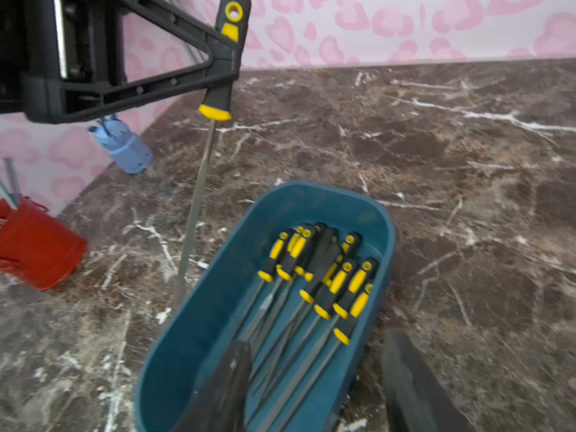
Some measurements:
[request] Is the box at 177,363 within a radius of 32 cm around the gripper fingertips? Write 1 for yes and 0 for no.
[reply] 1
